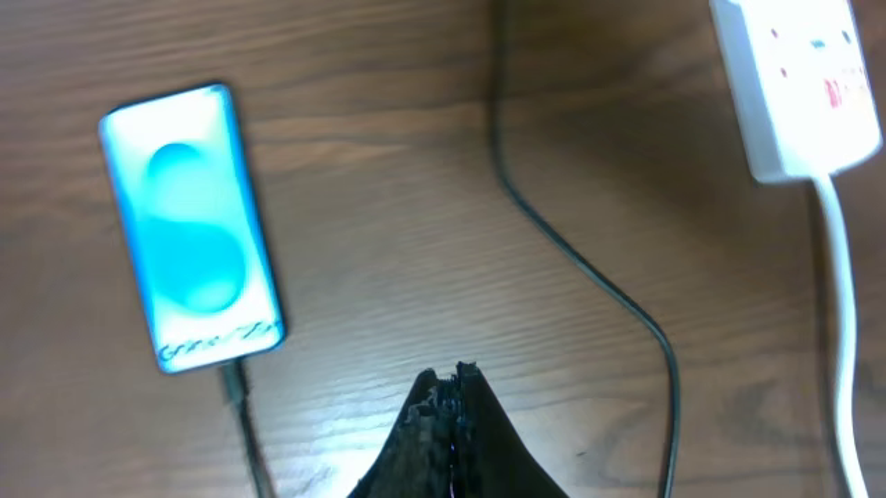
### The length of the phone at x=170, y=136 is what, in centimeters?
15.8 cm

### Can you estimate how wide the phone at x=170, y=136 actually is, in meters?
0.076 m

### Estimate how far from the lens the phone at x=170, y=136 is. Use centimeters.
25.7 cm

